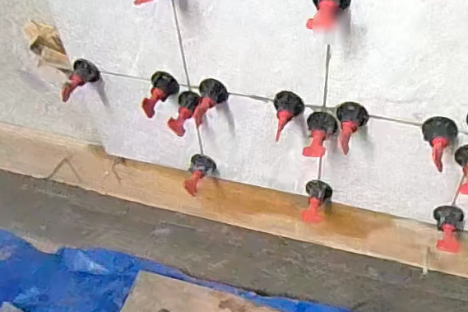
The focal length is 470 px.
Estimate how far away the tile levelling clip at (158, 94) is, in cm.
50.3
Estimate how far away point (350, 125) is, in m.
0.449
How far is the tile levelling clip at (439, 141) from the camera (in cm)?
43.8
